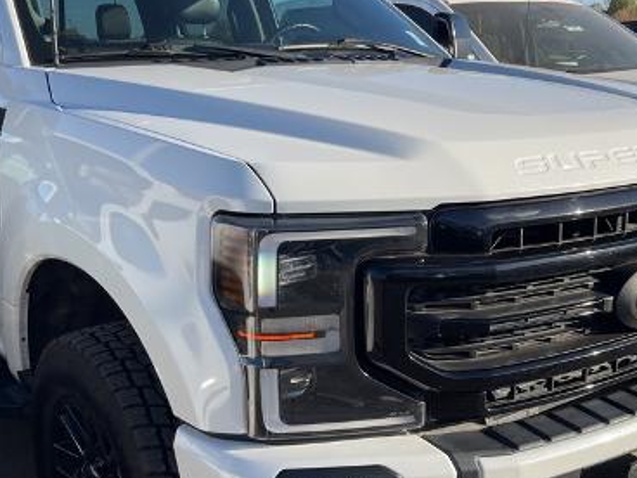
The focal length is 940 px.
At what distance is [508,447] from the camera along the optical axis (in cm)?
196

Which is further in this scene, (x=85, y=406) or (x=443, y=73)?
(x=443, y=73)

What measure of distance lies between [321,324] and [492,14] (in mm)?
5503

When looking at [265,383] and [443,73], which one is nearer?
[265,383]

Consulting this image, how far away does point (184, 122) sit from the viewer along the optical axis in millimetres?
2331

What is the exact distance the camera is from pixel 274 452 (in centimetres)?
189

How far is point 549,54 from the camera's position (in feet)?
22.1

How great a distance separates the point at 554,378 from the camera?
6.99 feet

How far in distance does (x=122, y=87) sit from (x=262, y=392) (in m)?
1.14

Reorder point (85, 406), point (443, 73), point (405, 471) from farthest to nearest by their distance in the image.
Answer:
1. point (443, 73)
2. point (85, 406)
3. point (405, 471)

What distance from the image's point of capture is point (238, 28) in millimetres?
3515

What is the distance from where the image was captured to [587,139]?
220 centimetres

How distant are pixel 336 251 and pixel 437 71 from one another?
1411mm

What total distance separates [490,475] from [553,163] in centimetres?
69

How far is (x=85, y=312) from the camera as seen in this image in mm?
2833

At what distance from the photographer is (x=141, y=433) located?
2.16m

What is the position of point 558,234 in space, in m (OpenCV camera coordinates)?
(0.52, -0.01, 2.07)

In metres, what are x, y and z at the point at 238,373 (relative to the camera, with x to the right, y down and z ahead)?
(-0.16, 0.27, 1.89)

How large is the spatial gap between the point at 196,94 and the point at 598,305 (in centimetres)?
116

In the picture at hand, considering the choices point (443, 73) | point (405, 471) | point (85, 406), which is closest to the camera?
point (405, 471)

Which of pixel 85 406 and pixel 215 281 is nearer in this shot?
pixel 215 281

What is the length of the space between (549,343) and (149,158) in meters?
1.00

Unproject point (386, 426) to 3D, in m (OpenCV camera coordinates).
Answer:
(0.14, 0.39, 1.96)
